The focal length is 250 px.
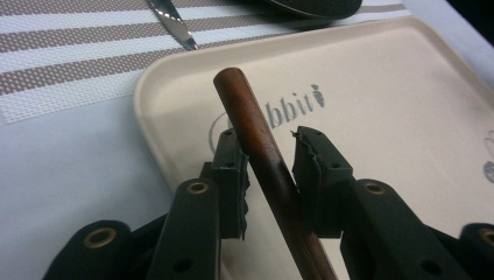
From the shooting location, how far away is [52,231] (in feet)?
0.304

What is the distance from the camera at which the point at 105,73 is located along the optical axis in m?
0.130

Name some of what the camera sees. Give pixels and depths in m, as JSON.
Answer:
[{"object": "dark wooden handle", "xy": [255, 128], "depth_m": 0.086}, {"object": "tray", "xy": [378, 105], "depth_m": 0.210}]

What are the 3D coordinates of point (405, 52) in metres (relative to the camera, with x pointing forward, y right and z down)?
(0.280, 0.176, -0.098)

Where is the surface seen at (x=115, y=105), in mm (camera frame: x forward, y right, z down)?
(125, -65, -17)

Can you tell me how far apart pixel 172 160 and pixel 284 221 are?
62mm

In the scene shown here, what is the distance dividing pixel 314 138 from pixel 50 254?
103 millimetres

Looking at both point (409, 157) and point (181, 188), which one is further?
point (409, 157)

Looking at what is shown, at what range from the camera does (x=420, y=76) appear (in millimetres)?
268

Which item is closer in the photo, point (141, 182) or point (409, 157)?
point (141, 182)

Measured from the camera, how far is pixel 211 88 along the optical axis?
0.149 m

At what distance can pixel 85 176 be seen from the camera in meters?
0.105

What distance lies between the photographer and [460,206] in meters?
0.194

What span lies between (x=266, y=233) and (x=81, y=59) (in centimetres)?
12.7

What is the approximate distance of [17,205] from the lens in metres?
0.092

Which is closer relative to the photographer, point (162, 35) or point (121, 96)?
point (121, 96)

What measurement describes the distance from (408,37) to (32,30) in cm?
35.9

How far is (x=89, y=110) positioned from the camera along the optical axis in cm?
11.9
